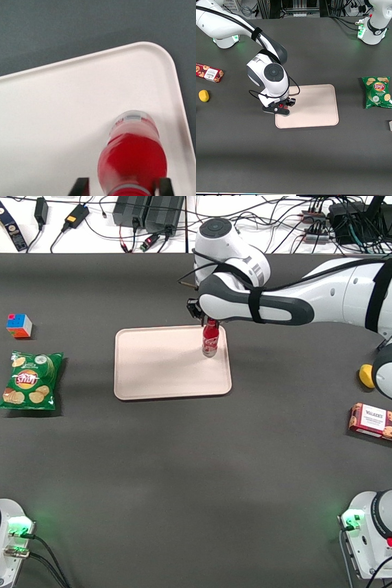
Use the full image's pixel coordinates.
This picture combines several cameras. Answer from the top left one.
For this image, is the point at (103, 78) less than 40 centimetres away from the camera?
Yes
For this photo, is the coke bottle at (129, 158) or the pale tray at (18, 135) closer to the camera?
coke bottle
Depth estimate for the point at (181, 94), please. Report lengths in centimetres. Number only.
28.9
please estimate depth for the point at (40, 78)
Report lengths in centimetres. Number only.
30.7
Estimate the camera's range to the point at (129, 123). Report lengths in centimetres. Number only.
22.8
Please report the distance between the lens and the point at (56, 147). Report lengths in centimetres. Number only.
31.2
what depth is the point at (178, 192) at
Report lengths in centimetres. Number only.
29.9
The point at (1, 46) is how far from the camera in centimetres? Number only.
30.9
